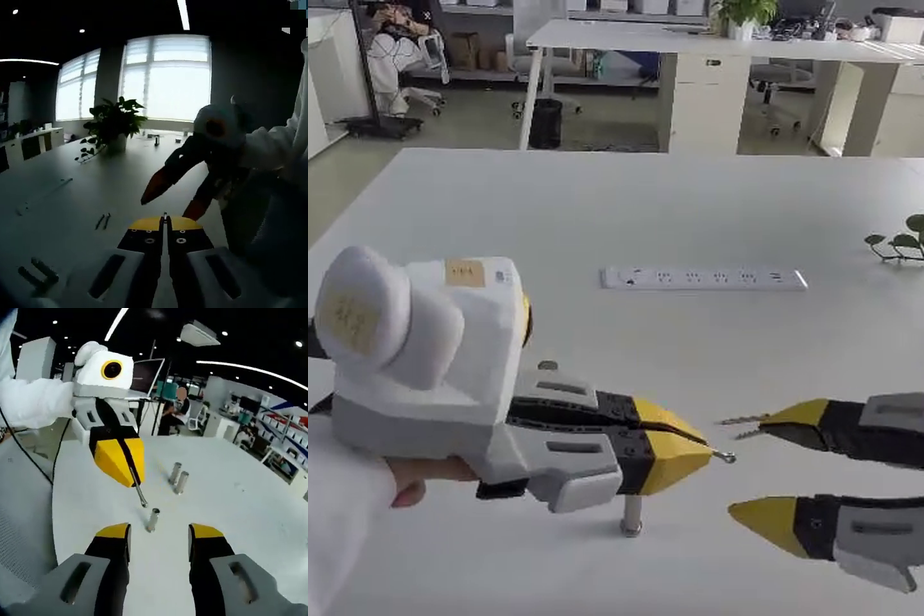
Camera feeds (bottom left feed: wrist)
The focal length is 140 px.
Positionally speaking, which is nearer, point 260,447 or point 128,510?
point 128,510

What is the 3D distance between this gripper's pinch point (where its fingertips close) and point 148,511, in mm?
173

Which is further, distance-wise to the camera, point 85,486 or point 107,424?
point 85,486

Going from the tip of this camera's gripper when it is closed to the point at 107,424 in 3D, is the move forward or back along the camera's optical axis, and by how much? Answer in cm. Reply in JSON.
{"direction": "forward", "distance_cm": 3.3}

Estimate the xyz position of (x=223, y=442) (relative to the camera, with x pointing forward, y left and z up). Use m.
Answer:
(0.952, -0.541, 0.154)

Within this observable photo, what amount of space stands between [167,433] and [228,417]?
281.6 cm

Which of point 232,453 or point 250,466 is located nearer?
point 250,466

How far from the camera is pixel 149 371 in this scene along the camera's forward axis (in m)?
0.670

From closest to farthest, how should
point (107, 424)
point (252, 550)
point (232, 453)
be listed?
1. point (107, 424)
2. point (252, 550)
3. point (232, 453)

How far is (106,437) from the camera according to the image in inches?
4.85

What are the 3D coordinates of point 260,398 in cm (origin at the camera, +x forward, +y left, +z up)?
(363.1, -416.3, 249.4)

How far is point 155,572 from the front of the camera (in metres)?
0.173

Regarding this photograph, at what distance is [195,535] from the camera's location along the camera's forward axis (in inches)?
3.39

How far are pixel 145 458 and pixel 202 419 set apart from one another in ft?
11.398

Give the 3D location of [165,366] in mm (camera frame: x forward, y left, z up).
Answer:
(1688, -182, 1447)

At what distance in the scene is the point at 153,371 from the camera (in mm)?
645

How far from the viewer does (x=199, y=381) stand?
477.7 centimetres

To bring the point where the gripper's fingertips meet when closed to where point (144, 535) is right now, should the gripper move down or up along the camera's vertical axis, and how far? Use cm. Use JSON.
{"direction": "down", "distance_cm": 7.8}

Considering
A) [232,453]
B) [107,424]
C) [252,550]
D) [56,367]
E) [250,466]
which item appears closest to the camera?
[107,424]

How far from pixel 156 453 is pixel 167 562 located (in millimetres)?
409

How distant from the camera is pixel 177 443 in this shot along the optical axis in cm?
68.7

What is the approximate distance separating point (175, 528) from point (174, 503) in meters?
0.075

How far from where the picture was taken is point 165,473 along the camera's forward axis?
1.430 ft

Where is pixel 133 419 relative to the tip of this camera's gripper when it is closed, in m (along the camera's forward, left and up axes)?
(0.040, 0.029, 0.117)

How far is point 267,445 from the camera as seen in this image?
336.1cm

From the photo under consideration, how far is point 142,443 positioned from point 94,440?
0.049 meters

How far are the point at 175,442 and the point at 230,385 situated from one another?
5.552 metres
